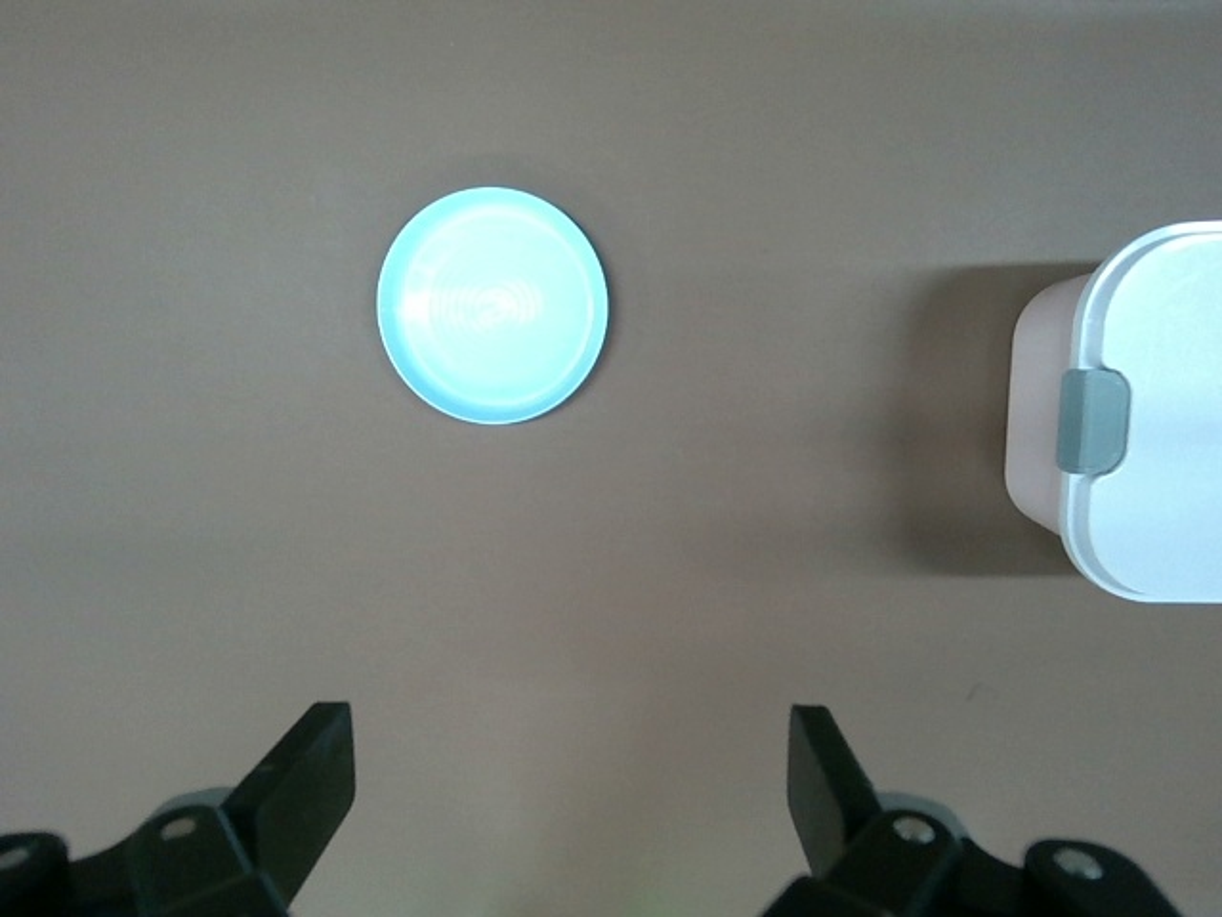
- Width of the light blue plate please. I need it in centimeters.
- 18.3 centimeters
